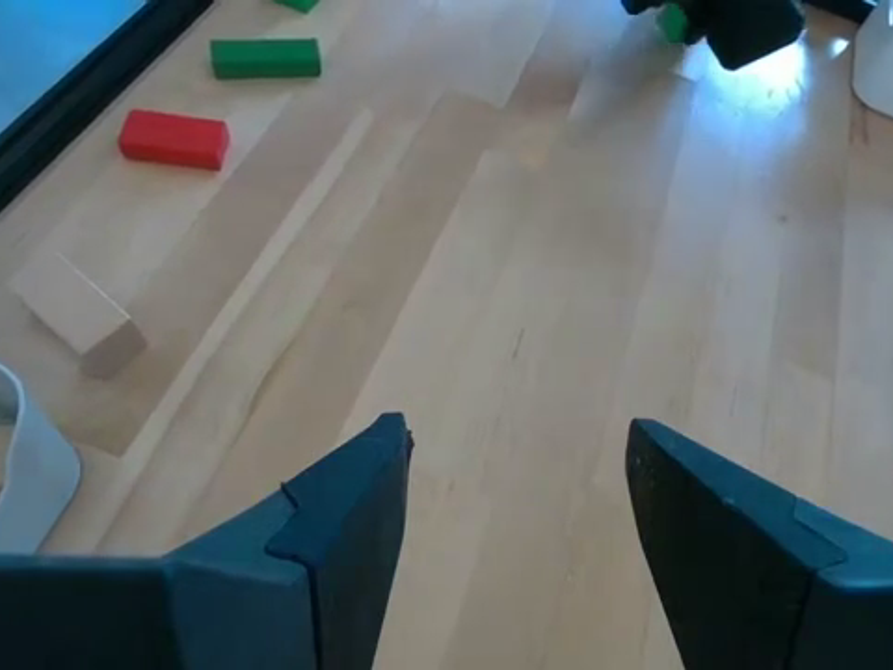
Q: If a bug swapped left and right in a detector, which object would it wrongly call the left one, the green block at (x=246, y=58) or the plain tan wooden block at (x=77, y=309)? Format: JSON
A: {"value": "the green block"}
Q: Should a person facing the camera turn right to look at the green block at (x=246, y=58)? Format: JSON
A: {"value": "yes"}
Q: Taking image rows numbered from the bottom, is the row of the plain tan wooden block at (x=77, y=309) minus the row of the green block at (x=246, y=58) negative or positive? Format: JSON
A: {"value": "negative"}
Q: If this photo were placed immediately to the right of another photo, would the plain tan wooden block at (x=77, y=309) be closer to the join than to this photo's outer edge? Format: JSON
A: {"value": "yes"}
